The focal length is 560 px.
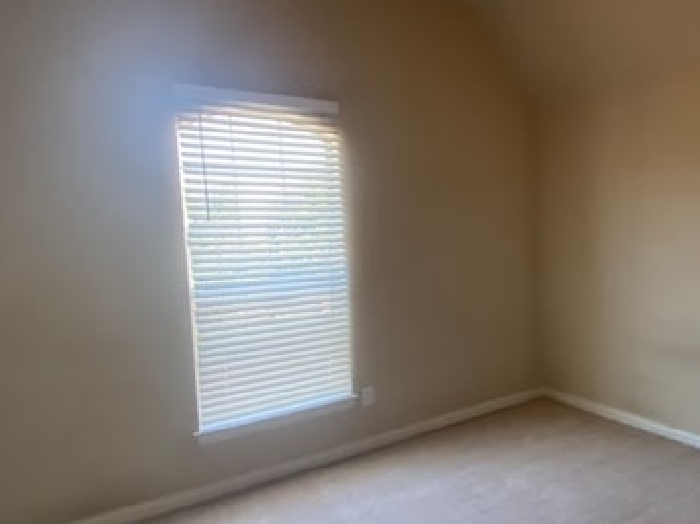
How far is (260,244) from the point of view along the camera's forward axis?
3.12 metres

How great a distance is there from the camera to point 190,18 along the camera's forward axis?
2921mm

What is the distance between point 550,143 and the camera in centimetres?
398

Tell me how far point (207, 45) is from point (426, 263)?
1746 mm

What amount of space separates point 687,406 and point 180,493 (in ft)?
9.55

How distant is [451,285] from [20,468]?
246cm

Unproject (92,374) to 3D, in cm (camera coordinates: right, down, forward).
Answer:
(-115, 52, 282)

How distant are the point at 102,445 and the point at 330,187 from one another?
1703 mm

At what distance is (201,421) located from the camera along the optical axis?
3.04 meters

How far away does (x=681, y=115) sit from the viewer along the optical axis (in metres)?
3.11

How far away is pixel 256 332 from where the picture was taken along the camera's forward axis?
3.14 metres

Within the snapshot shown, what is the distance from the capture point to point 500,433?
3.57m

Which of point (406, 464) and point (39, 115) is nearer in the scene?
point (39, 115)

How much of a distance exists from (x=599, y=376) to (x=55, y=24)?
3670mm

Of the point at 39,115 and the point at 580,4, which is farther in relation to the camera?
the point at 580,4

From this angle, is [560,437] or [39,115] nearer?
[39,115]

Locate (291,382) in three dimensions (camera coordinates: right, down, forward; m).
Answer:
(-0.30, 0.68, 3.25)

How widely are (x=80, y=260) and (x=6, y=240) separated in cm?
28

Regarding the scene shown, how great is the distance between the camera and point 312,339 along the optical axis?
3.29 metres

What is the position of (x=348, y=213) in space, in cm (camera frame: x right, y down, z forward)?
(1, -28, 336)

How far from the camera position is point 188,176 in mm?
2956

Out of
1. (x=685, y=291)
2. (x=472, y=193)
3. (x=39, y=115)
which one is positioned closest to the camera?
(x=39, y=115)

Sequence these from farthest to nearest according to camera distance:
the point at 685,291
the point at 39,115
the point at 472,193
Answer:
1. the point at 472,193
2. the point at 685,291
3. the point at 39,115
